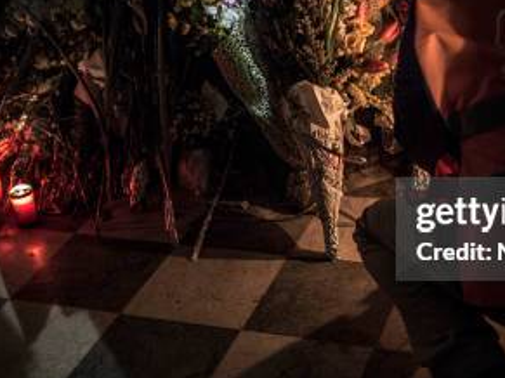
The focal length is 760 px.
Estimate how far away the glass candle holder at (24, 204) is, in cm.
420.7
